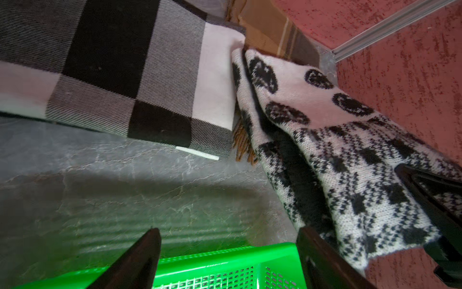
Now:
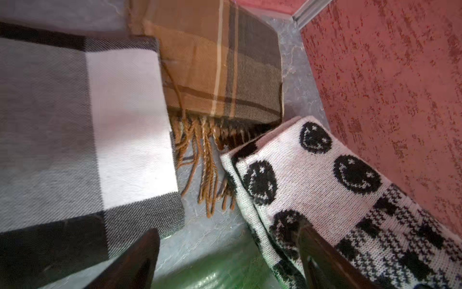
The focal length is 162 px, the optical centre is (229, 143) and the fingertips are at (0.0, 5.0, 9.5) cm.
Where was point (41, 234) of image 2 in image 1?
[161, 113]
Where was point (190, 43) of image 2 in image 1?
[262, 39]
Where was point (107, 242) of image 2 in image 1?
[191, 135]
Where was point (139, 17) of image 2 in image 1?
[237, 12]
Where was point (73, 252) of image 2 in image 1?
[175, 130]
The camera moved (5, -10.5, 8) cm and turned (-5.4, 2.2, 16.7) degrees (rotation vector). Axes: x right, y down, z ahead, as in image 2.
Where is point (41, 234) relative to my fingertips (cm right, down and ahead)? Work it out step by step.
In image 1: (161, 113)
Lens distortion: small
Corrected for the turn = (161, 113) rotated by (5.4, -2.2, -16.7) degrees = (144, 119)
Shift in y = 119 - 234 = -115 px
Pixels from centre = 119 - 143 = -24 px
Depth = (focal length * move down - pixels from centre * move ahead) / shift = (162 * (-10.5) - (-24) * 8) / (-115) = (-1701 - (-192)) / (-115) = -1509 / (-115) = 13.1 cm
Right of the camera: about -15.3 cm
Down from the camera: about 7.0 cm
Offset = (right, down, depth) - fingertips = (-15.3, 7.0, 13.1) - (0.0, 5.0, 9.5) = (-15.3, 2.0, 3.6) cm
Would closing now pinch that exact spot? no
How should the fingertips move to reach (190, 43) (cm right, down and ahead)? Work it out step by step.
In image 1: (262, 39)
Lens distortion: small, but non-square pixels can throw off triangulation
Depth by eye: about 24.1 cm
Right of the camera: about -5.9 cm
Down from the camera: about -13.9 cm
Offset = (right, down, depth) - fingertips = (-5.9, -13.9, 24.1) - (0.0, 5.0, 9.5) = (-5.9, -18.9, 14.6) cm
Would closing now pinch that exact spot? no
